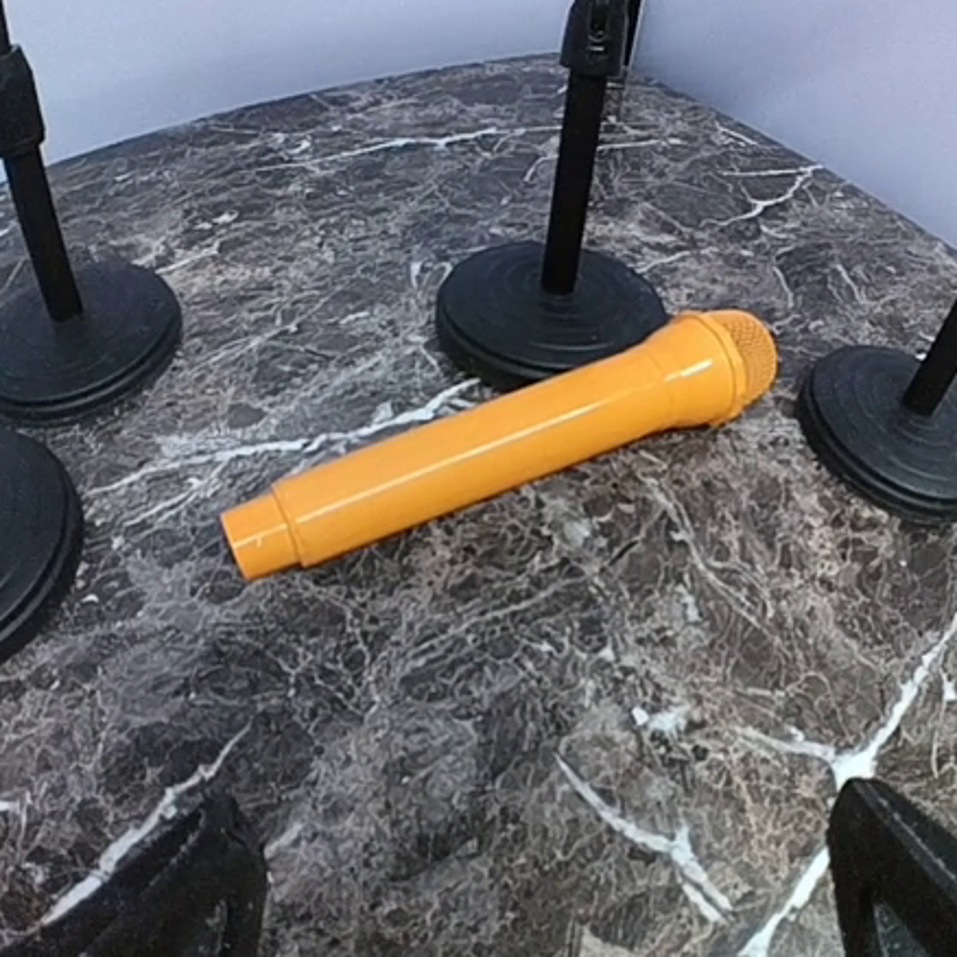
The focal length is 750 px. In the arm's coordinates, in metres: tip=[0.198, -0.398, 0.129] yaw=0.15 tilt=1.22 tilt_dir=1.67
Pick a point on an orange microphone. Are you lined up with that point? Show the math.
Orange microphone: pixel (709, 365)
Where the gripper would land if lowered straight down: (484, 942)
Error right in the image: about 0.077 m
Error up in the image: about 0.202 m
Image right, in the arm's axes = (cos(yaw), sin(yaw)) = (cos(0.15), sin(0.15)) = (0.989, 0.149)
Image up, in the arm's axes = (-sin(yaw), cos(yaw)) = (-0.149, 0.989)
Move = error right * image right + error up * image up = 0.077 * (0.989, 0.149) + 0.202 * (-0.149, 0.989) = (0.046, 0.211) m
New position = tip + move = (0.198, -0.398) + (0.046, 0.211) = (0.244, -0.187) m
Distance to move = sqrt(0.046^2 + 0.211^2) = 0.216 m
Lined up (within 0.02 m)? 0.216 >= 0.02, so no
